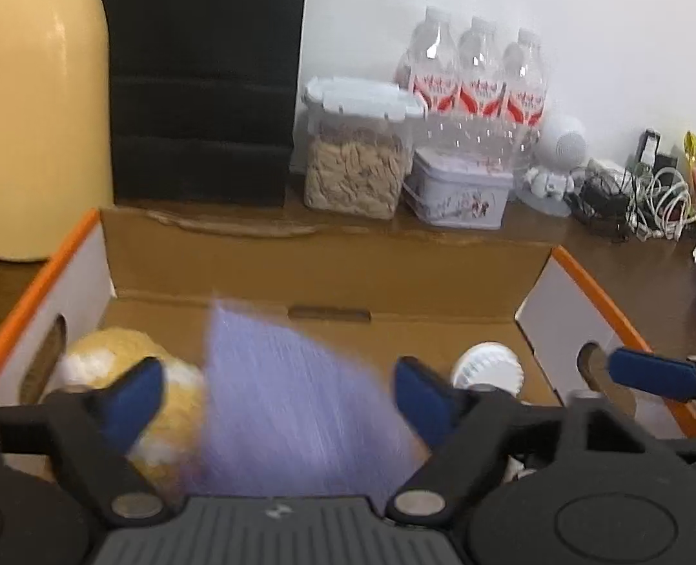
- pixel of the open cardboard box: 323,260
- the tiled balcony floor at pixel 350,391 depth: not in this picture
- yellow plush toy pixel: 180,417
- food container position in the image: 358,152
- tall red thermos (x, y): tall red thermos not visible
